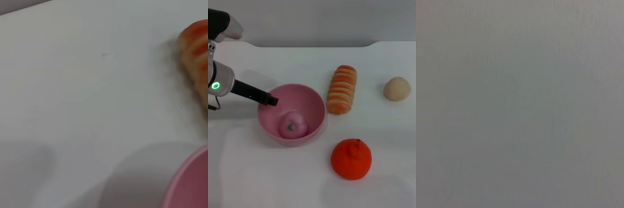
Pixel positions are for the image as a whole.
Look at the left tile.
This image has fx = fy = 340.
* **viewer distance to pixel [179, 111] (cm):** 30
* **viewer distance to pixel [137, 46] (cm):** 33
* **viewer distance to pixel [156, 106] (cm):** 30
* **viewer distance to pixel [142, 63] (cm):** 32
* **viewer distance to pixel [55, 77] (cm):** 29
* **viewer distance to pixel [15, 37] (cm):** 30
